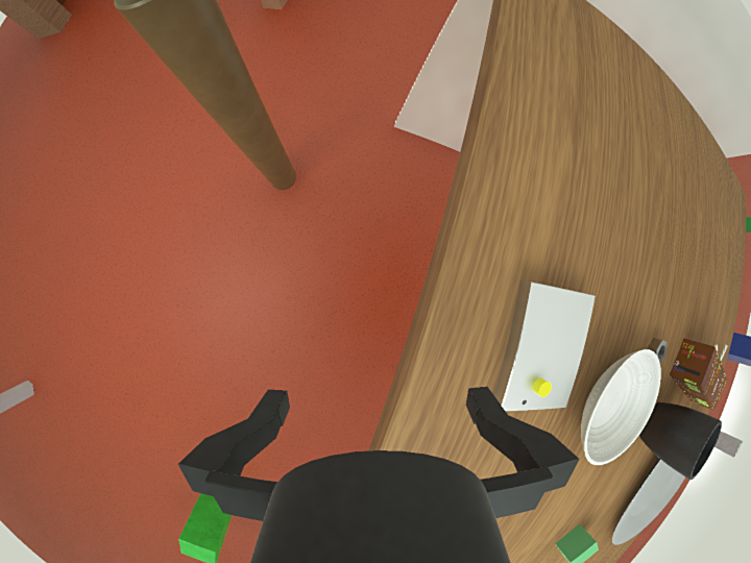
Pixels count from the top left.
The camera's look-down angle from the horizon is 81 deg.
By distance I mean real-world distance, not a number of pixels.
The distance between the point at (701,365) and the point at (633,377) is 13.1 centimeters.
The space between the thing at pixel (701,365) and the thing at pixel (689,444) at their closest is 2.6 centimeters.
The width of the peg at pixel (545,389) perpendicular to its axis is 1.2 centimeters.
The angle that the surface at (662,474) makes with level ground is 0 deg.
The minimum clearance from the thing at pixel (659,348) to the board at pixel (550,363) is 13.4 centimeters.
